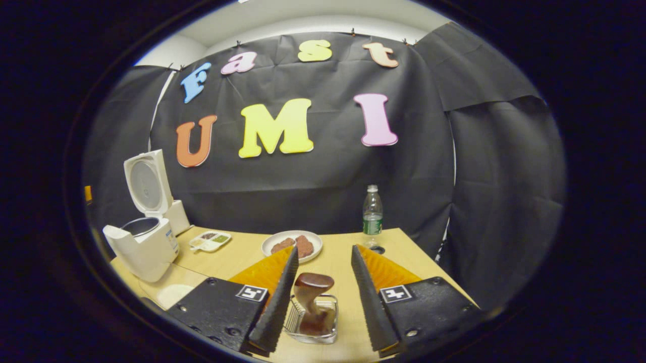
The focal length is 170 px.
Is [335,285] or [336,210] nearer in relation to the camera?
[335,285]

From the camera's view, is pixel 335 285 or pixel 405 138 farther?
pixel 405 138

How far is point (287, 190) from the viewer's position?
68.9 cm

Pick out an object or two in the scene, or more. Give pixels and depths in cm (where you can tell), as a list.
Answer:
- wooden table (242, 257): 43.3 cm
- white rice cooker (144, 246)
- plastic bottle (372, 217): 45.9 cm
- small divided condiment tray (210, 241): 49.3 cm
- wire chopstick holder (293, 316)
- wooden spoon (313, 297)

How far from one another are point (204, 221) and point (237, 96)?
0.796 metres

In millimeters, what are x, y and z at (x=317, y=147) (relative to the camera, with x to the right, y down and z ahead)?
(-27, -180, 678)

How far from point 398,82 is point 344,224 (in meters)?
0.865

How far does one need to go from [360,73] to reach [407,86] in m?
0.264

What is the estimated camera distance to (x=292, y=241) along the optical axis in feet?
1.748

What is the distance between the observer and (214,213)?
0.709m

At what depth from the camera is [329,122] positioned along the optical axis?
0.671 meters

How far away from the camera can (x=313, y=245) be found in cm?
51.0

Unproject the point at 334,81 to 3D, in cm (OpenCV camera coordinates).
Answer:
(5.1, -58.5, 65.8)

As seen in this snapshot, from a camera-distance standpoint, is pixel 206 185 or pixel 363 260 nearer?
pixel 363 260

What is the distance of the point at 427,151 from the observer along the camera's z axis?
658 millimetres

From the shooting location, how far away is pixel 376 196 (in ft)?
1.516

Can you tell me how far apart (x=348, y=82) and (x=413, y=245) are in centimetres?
84.8

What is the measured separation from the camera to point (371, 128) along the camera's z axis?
656mm
